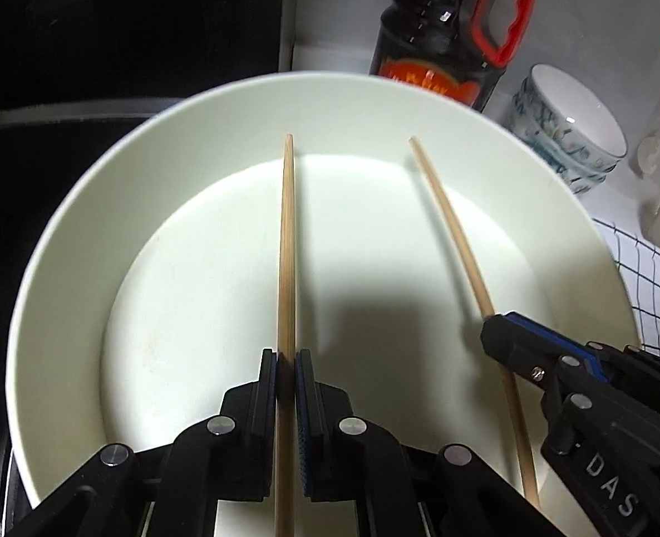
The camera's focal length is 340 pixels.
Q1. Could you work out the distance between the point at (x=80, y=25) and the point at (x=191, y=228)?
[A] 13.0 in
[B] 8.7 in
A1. B

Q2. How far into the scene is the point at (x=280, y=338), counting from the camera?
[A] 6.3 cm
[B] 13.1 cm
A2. B

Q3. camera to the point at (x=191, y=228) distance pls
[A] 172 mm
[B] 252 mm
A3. A

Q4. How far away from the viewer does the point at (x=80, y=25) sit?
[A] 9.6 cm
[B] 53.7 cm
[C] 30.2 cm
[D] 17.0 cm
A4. D

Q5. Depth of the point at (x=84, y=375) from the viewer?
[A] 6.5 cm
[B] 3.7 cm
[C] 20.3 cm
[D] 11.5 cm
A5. D

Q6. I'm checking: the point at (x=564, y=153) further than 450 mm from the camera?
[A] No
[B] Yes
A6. A

